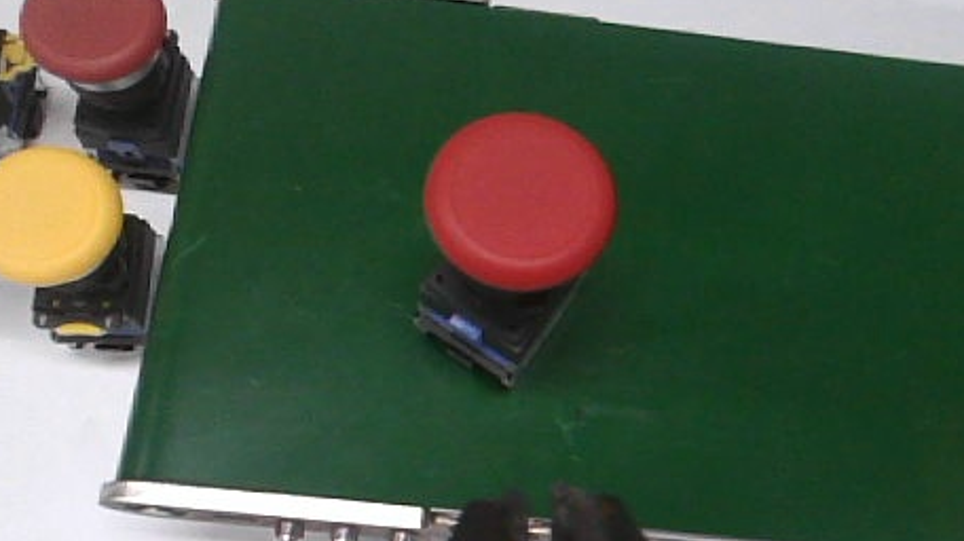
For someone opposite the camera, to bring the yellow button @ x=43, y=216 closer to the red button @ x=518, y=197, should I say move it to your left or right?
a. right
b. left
b
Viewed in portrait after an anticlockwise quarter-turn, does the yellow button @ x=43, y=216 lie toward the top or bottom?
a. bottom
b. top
a
